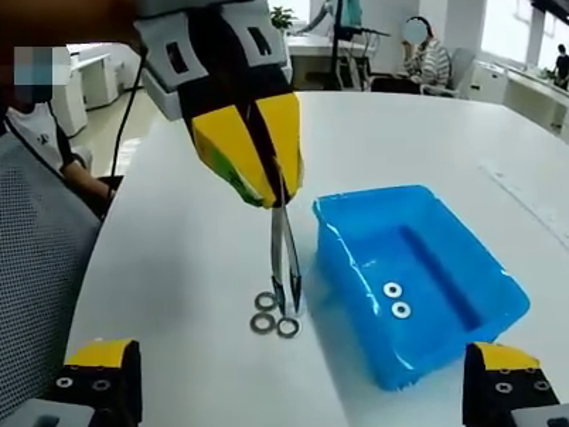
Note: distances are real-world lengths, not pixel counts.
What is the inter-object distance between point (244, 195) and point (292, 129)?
3.6 centimetres

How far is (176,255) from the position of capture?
276 mm

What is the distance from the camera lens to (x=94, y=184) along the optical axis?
77.0 cm

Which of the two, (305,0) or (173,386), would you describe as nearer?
(173,386)

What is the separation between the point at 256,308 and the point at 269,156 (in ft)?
0.474

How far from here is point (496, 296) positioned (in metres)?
0.186

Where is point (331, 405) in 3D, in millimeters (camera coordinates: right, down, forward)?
(29, 125, 164)

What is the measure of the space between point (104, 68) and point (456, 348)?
13.888 ft

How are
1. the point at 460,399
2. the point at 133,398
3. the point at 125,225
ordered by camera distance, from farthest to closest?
the point at 125,225 → the point at 460,399 → the point at 133,398

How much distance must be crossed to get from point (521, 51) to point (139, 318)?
6.157m

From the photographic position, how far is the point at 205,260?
271 millimetres

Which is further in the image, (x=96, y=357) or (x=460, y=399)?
(x=460, y=399)

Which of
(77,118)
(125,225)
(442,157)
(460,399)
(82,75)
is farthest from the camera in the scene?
(82,75)

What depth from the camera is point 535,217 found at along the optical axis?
1.048 feet

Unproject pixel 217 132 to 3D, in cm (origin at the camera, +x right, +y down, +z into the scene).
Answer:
(-2.8, -3.4, 11.9)

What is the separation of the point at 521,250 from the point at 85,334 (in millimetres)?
456

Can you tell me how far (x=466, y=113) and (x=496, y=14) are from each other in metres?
4.815

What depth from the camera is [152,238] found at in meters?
0.295

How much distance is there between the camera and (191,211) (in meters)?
0.332

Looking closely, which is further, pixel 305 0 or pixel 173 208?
pixel 305 0

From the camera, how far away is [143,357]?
0.188 meters

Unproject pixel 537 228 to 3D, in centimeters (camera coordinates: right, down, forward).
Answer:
(34.3, 2.1, 30.0)

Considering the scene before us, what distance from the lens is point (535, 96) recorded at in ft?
6.741
